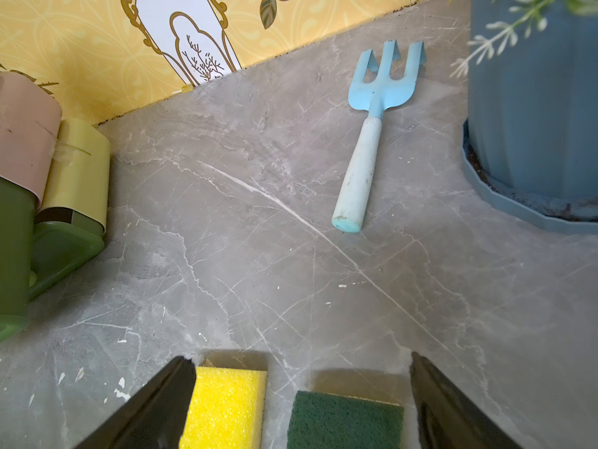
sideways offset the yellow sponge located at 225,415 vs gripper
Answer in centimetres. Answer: 5.1 cm left
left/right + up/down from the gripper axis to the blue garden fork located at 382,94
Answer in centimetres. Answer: 8.3 cm right; 8.5 cm up
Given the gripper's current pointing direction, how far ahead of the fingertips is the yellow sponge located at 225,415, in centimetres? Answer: 4.3 cm
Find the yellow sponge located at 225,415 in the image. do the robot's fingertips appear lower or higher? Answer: higher
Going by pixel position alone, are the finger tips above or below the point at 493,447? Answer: above
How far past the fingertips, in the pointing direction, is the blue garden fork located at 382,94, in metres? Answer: 0.210 m
